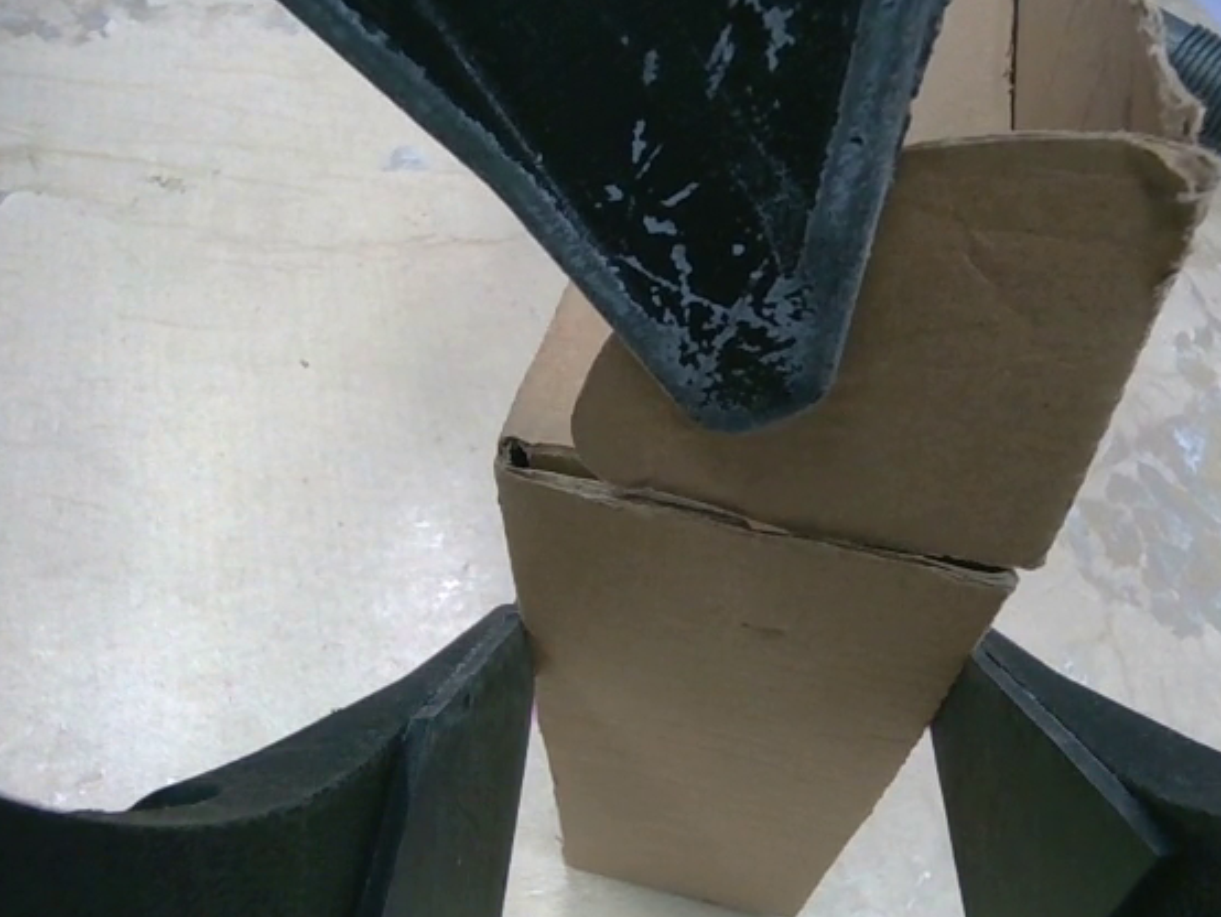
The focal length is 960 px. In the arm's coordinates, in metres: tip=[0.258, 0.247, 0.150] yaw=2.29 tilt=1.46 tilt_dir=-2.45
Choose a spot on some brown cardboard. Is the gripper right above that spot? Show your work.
Brown cardboard: pixel (1036, 225)
Going straight down, the gripper lands at: (633, 831)
Error right in the image ≈ 0.007 m
Error up in the image ≈ -0.010 m (measured in the arm's xy plane; from this camera angle, the point appears above the landing spot)
Image right, in the arm's axes = (cos(yaw), sin(yaw)) = (cos(2.29), sin(2.29)) = (-0.659, 0.752)
Image up, in the arm's axes = (-sin(yaw), cos(yaw)) = (-0.752, -0.659)
Move = error right × image right + error up × image up = 0.007 × (-0.659, 0.752) + (-0.010) × (-0.752, -0.659) = (0.003, 0.012) m
Target = tip + move = (0.258, 0.247) + (0.003, 0.012) = (0.261, 0.259) m
Length of the move = √(0.003² + 0.012²) = 0.012 m
Lined up (within 0.02 m)? 0.012 < 0.02, so yes
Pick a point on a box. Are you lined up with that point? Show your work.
Box: pixel (765, 580)
Going straight down, the gripper lands at: (633, 831)
Error right in the image ≈ -0.003 m
Error up in the image ≈ -0.014 m (measured in the arm's xy plane; from this camera angle, the point appears above the landing spot)
Image right, in the arm's axes = (cos(yaw), sin(yaw)) = (cos(2.29), sin(2.29)) = (-0.659, 0.752)
Image up, in the arm's axes = (-sin(yaw), cos(yaw)) = (-0.752, -0.659)
Move = error right × image right + error up × image up = -0.003 × (-0.659, 0.752) + (-0.014) × (-0.752, -0.659) = (0.013, 0.007) m
Target = tip + move = (0.258, 0.247) + (0.013, 0.007) = (0.271, 0.254) m
Length of the move = √(0.013² + 0.007²) = 0.015 m
Lined up (within 0.02 m)? 0.015 < 0.02, so yes
